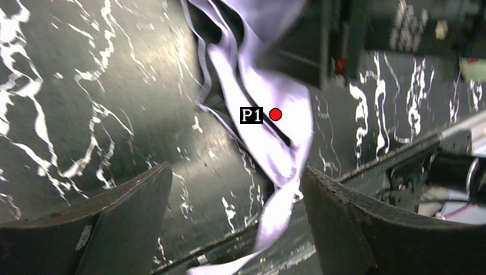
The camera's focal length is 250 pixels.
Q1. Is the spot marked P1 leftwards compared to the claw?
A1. nope

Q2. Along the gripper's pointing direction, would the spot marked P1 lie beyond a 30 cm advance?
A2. nope

